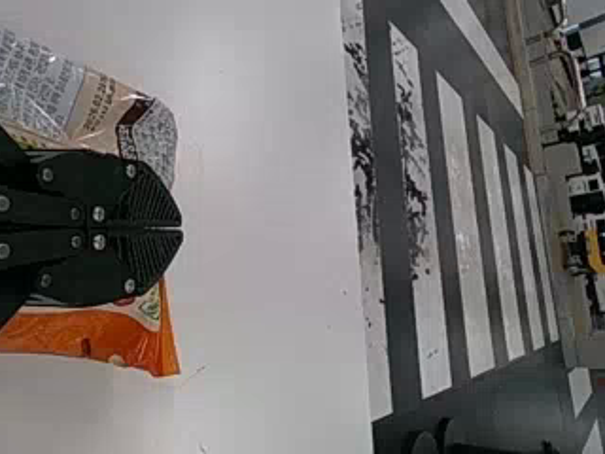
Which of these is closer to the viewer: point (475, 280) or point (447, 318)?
Point (447, 318).
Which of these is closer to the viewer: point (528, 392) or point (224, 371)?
Point (224, 371).
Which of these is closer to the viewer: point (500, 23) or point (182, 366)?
Point (182, 366).
